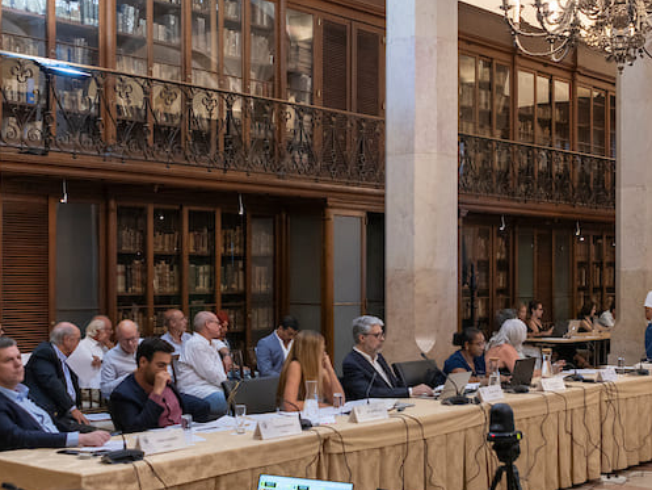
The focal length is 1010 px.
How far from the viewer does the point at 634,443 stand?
793 cm

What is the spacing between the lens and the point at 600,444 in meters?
7.53

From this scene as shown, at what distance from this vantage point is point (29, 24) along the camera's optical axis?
31.9 ft

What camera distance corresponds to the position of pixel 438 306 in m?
9.18

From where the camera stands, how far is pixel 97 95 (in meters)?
9.90

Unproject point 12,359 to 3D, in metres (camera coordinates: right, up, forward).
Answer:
(-1.49, -0.55, 4.94)

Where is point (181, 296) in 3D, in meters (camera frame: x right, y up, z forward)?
(-1.50, -0.55, 10.76)

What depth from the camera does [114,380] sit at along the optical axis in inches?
314

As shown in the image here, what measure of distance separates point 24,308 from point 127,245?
1286 millimetres

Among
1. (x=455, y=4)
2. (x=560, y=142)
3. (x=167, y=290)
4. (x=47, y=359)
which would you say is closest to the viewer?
(x=47, y=359)

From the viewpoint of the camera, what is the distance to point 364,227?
39.2ft

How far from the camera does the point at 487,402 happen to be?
21.7 ft

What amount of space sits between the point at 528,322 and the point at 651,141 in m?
2.92

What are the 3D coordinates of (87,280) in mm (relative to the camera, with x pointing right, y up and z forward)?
(-2327, -359, 10134)

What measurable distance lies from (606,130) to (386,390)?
439 inches

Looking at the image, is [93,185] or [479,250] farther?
[479,250]

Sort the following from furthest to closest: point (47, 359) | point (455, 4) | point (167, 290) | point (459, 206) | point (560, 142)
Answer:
point (560, 142) → point (459, 206) → point (167, 290) → point (455, 4) → point (47, 359)

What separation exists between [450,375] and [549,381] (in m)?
1.16

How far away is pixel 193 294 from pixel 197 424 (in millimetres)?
5322

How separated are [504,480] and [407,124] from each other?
3.61 meters

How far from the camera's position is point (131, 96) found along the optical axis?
10210 mm

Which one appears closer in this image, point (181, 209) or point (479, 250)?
point (181, 209)

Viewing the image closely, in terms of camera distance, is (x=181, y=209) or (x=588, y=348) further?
(x=588, y=348)
